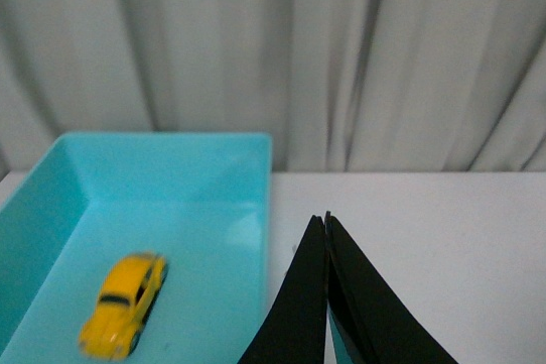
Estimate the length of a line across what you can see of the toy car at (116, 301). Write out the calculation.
Actual size ≈ 4.7 cm
Opposite edges: (99, 293), (146, 316)
Apparent size = √((146 - 99)² + (316 - 293)²) = 52 px
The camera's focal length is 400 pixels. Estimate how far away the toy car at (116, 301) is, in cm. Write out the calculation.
Depth = focal length × actual size / apparent size = 400 × 4.7 / 52 = 36.2 cm
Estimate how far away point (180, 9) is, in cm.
41.5
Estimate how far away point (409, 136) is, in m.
0.52
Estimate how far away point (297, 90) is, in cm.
47.1
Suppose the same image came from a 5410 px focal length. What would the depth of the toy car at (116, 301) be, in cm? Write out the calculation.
Depth = focal length × actual size / apparent size = 5410 × 4.7 / 52 = 489.0 cm
